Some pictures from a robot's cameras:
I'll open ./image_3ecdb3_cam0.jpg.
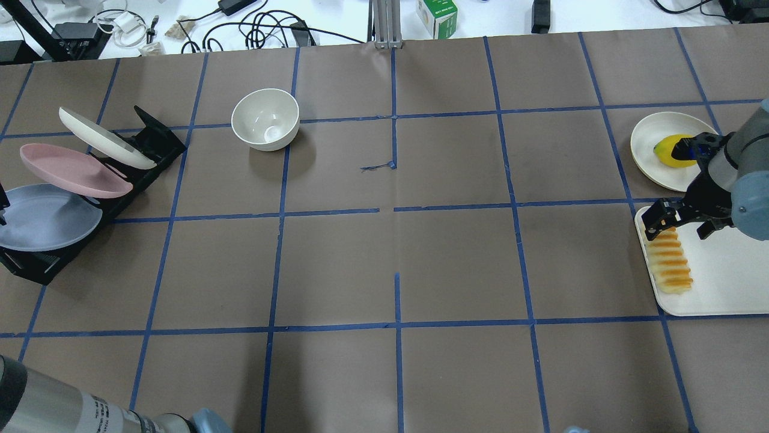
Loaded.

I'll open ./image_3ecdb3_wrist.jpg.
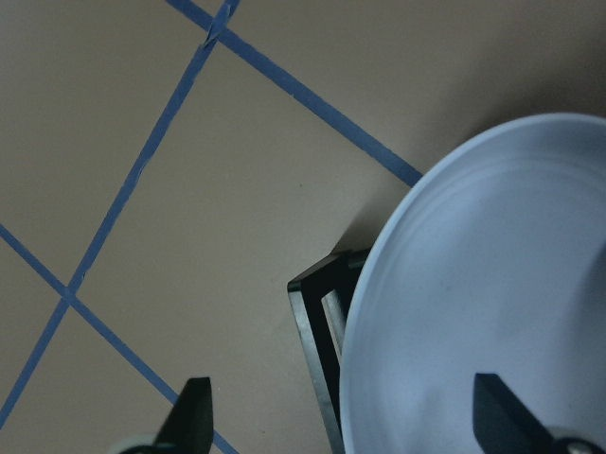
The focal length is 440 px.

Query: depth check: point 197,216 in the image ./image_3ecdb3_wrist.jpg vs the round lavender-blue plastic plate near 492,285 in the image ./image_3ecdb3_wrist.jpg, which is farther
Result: point 197,216 in the image ./image_3ecdb3_wrist.jpg
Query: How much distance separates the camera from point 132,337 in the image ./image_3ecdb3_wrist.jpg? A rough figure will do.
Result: roughly 0.33 metres
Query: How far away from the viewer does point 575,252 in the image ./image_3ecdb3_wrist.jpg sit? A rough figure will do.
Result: roughly 0.20 metres
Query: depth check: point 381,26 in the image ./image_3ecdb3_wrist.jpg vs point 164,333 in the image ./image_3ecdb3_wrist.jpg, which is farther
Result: point 164,333 in the image ./image_3ecdb3_wrist.jpg
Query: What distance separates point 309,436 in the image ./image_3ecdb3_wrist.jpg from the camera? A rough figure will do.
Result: roughly 0.29 metres
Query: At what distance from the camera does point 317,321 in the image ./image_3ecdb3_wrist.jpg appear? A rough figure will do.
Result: roughly 0.21 metres
